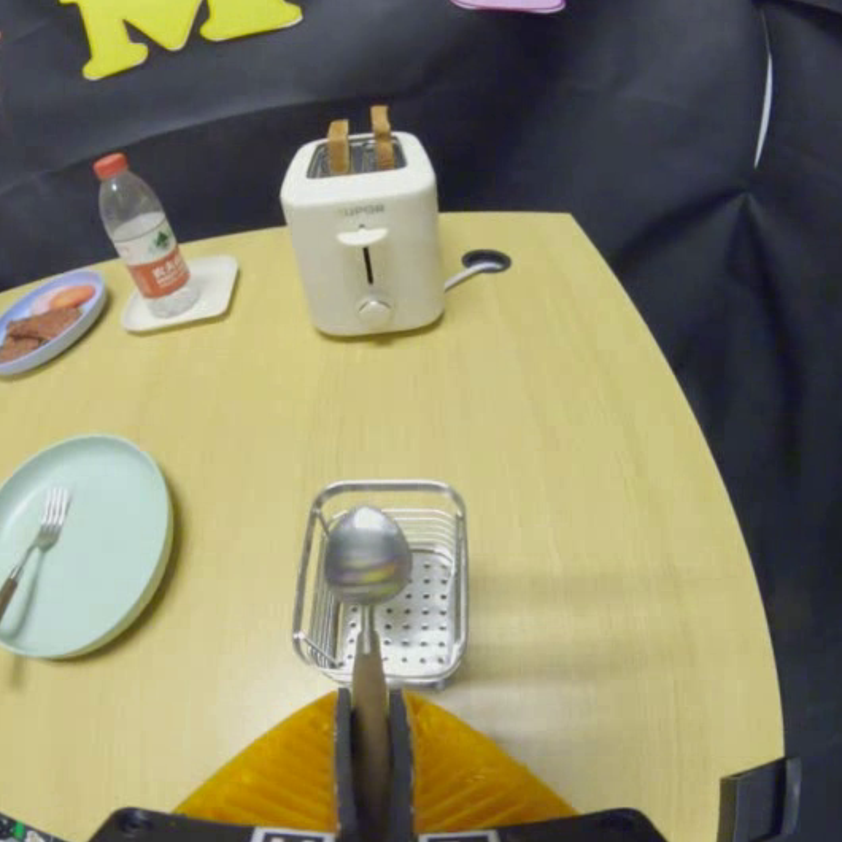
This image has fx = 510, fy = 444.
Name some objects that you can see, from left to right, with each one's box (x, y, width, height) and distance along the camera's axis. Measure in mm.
1. plastic water bottle: [94, 153, 105, 165]; 400 mm
2. white coaster: [121, 254, 117, 80]; 550 mm
3. white toaster: [280, 132, 165, 205]; 341 mm
4. metal wire basket: [292, 480, 175, 208]; 290 mm

